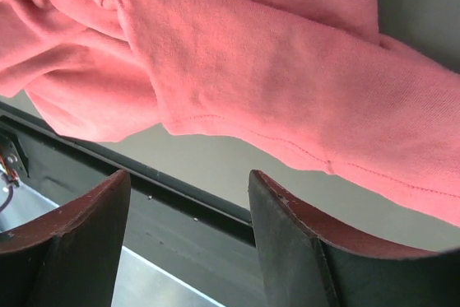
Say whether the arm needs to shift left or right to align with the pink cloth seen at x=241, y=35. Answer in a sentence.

From the hand's current position, the pink cloth seen at x=241, y=35 is to the right.

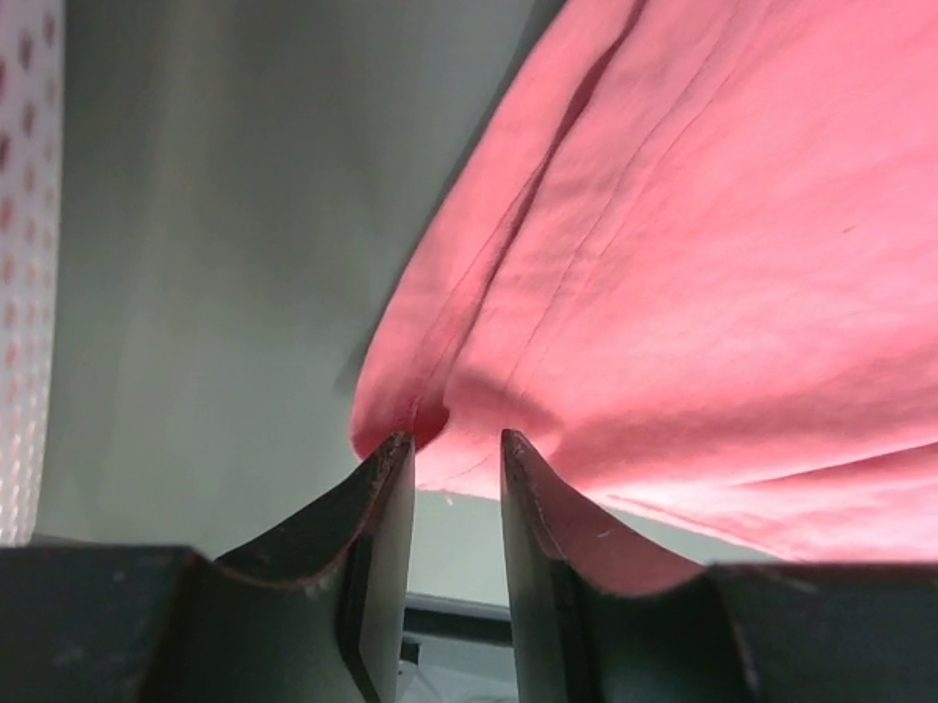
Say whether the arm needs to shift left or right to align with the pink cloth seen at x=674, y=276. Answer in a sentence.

From the hand's current position, the pink cloth seen at x=674, y=276 is to the right.

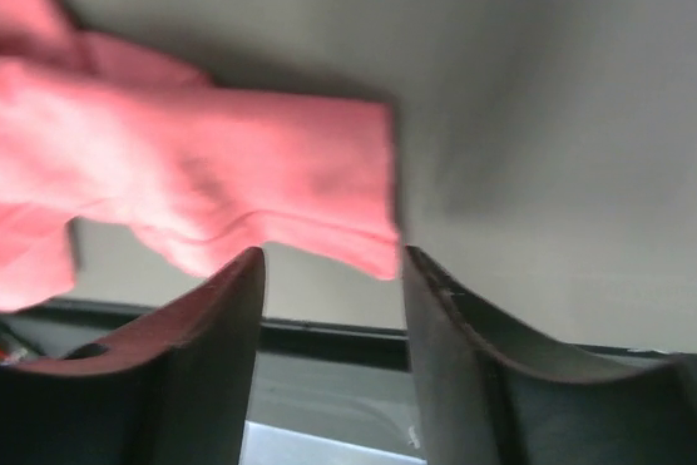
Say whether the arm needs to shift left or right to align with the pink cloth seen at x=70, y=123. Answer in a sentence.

From the hand's current position, the pink cloth seen at x=70, y=123 is to the left.

